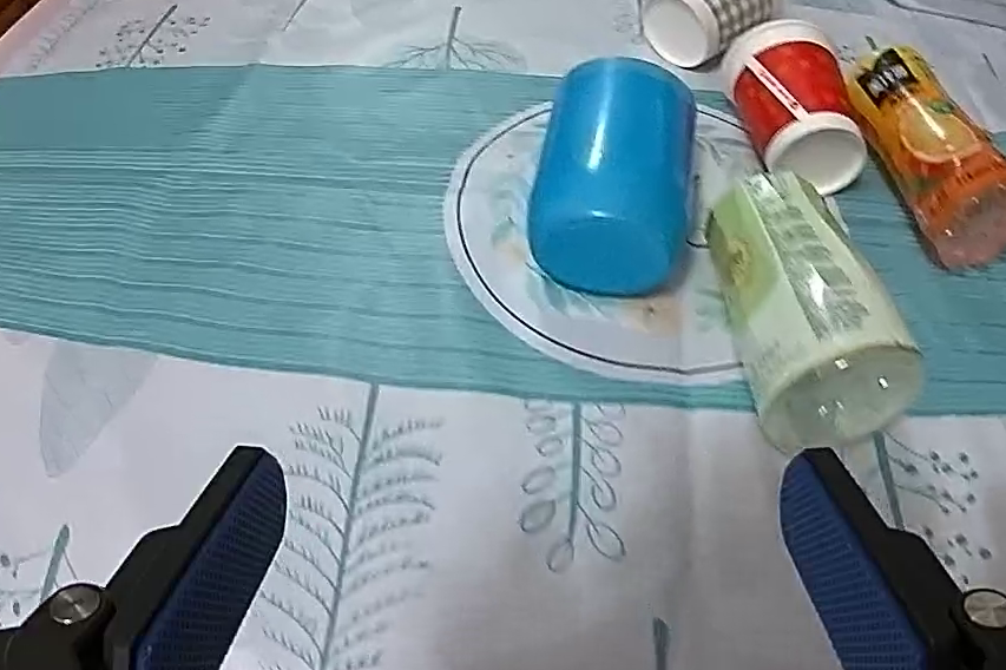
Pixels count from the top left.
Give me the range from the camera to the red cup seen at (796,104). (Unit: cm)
The camera is 34 centimetres from the red cup seen at (796,104).
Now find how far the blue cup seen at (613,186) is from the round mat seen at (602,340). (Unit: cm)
Roughly 6 centimetres.
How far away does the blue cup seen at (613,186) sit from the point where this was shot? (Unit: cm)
The blue cup seen at (613,186) sits about 29 centimetres away.
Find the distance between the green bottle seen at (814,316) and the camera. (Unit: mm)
About 238 millimetres.
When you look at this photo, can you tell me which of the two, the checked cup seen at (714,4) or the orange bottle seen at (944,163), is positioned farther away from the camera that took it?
It would be the checked cup.
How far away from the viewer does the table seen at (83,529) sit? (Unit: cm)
23 centimetres.
